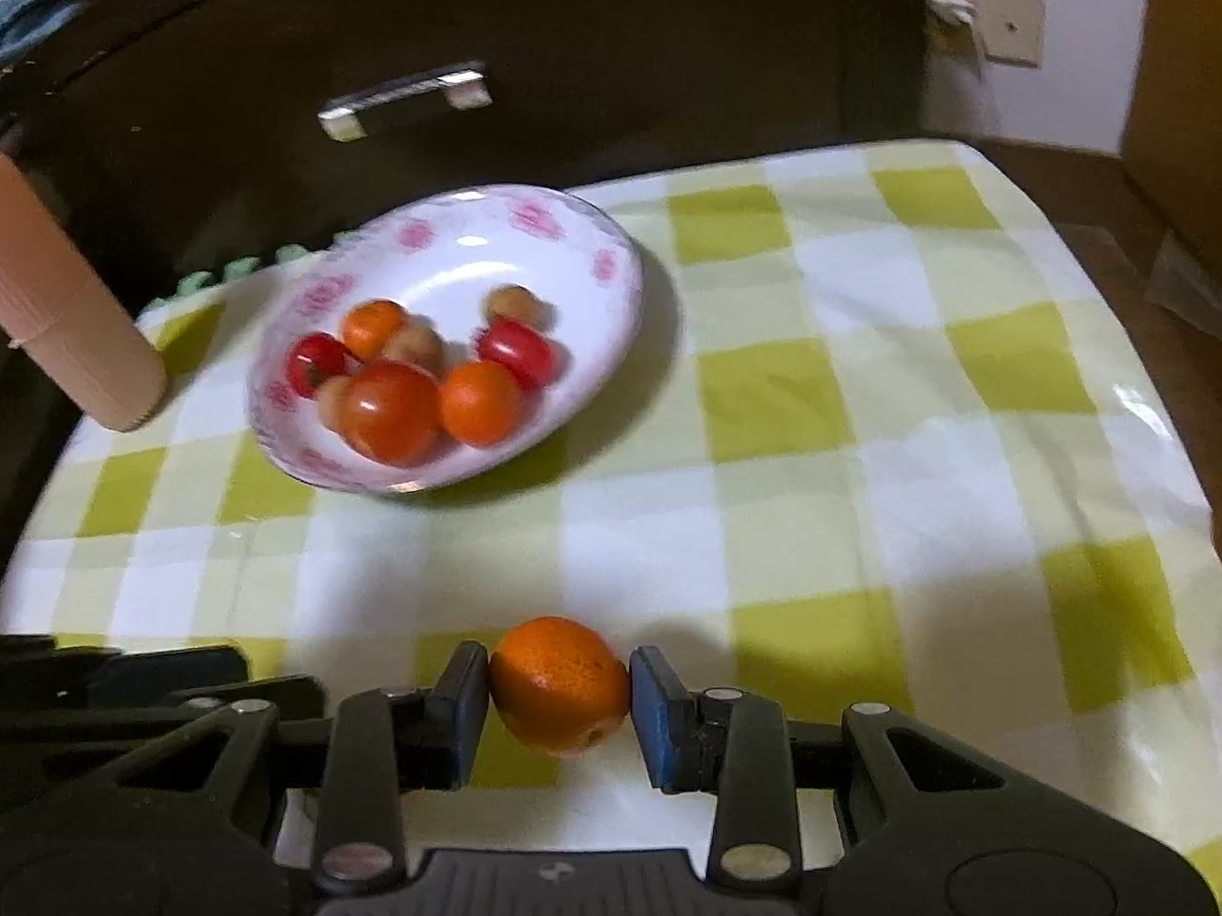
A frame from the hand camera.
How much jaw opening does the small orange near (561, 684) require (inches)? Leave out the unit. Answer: 1.1
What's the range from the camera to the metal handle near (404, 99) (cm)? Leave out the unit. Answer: 30.0
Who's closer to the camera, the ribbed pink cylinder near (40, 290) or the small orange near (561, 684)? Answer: small orange
